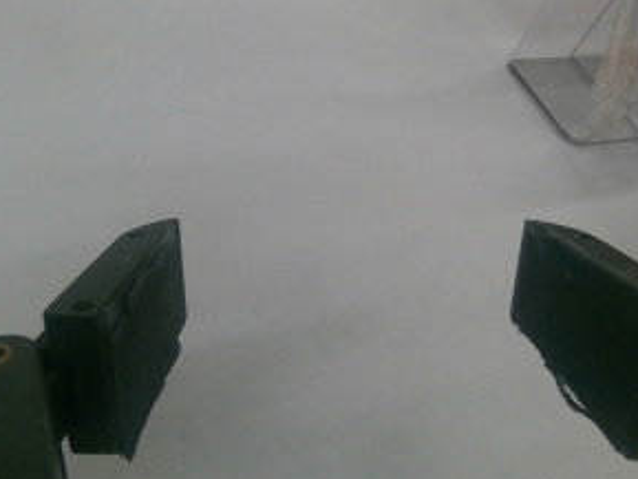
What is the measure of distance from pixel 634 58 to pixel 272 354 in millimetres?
184

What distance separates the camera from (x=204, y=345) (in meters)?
0.127

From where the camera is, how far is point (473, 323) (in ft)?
0.491

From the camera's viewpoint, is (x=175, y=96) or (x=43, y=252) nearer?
(x=43, y=252)

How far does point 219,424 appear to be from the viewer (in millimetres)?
116

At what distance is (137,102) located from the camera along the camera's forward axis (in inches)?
6.75

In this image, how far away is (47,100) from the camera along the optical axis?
0.534 feet

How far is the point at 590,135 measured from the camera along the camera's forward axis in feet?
0.693

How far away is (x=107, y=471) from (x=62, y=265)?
0.057 metres

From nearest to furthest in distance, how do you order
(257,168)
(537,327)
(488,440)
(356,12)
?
(537,327) < (488,440) < (257,168) < (356,12)

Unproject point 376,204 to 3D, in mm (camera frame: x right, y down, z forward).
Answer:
(20, -12, 169)

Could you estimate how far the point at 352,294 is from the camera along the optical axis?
0.146m

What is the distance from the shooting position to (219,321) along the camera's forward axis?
0.132m

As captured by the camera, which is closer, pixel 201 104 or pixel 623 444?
pixel 623 444

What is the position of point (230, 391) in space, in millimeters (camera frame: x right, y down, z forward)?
(-23, 39, 121)

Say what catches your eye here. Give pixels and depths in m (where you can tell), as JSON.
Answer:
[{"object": "clear plastic organizer", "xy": [630, 91]}, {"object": "pale stick", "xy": [619, 45], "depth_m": 0.193}]

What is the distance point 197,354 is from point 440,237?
90 millimetres

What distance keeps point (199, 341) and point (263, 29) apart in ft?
0.490
